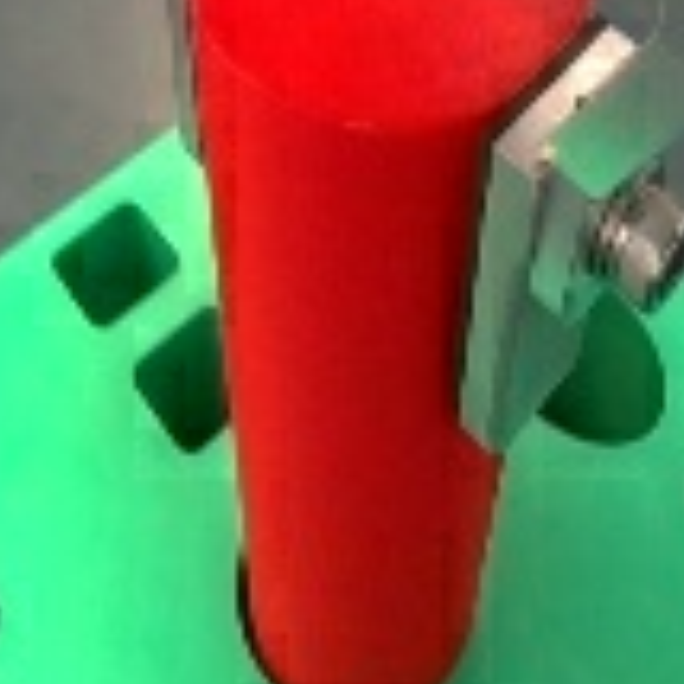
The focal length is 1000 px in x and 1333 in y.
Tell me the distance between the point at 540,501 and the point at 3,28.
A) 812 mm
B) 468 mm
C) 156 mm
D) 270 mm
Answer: D)
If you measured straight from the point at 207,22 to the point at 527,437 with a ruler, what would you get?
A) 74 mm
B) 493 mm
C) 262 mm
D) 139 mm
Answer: D)
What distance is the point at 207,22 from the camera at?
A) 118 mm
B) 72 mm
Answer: A)
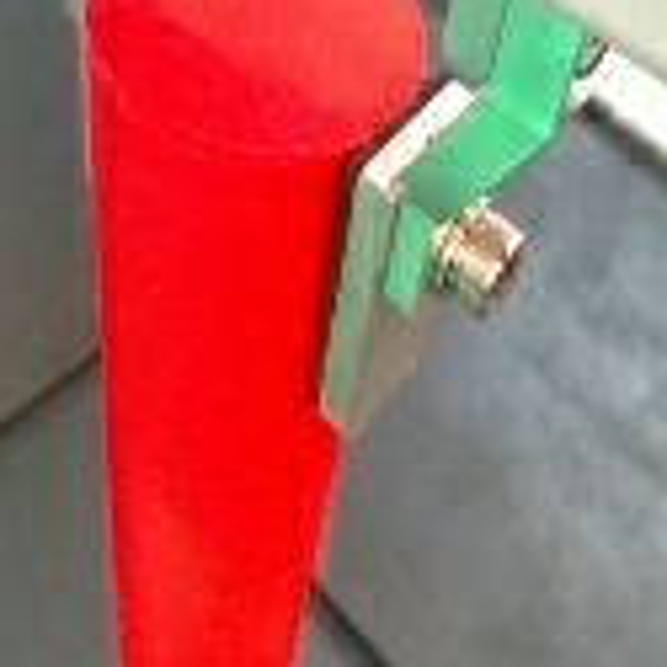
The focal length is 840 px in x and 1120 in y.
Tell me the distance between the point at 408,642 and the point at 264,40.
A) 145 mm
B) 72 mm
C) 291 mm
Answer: C)
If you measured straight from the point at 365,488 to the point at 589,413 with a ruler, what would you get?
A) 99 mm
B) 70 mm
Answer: A)
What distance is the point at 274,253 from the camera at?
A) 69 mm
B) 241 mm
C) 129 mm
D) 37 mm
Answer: C)
